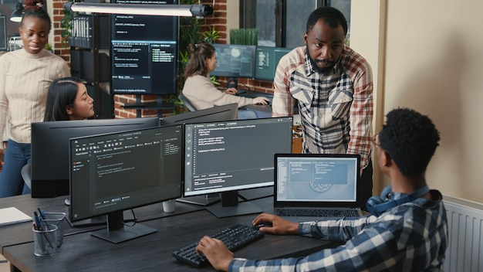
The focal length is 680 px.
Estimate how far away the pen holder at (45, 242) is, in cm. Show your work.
Opposite edges: (45, 225), (45, 256)
Real span across the view ≈ 11.2 cm
Span in pixels = 256 - 225 = 31 px
Distance from the camera = focal length * real span / span in pixels = 680 * 11.2 / 31 = 245.7 cm
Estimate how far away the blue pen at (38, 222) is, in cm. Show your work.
Opposite edges: (34, 211), (40, 230)
Real span across the view ≈ 7.5 cm
Span in pixels = sqrt((40 - 34)^2 + (230 - 211)^2) = 20 px
Distance from the camera = focal length * real span / span in pixels = 680 * 7.5 / 20 = 255.0 cm
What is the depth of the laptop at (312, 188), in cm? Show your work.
Opposite edges: (274, 187), (358, 187)
Real span across the view ≈ 37.0 cm
Span in pixels = 358 - 274 = 84 px
Distance from the camera = focal length * real span / span in pixels = 680 * 37.0 / 84 = 299.5 cm
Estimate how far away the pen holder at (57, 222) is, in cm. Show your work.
Opposite edges: (60, 212), (59, 247)
Real span across the view ≈ 13.4 cm
Span in pixels = sqrt((60 - 59)^2 + (247 - 212)^2) = 35 px
Distance from the camera = focal length * real span / span in pixels = 680 * 13.4 / 35 = 260.3 cm
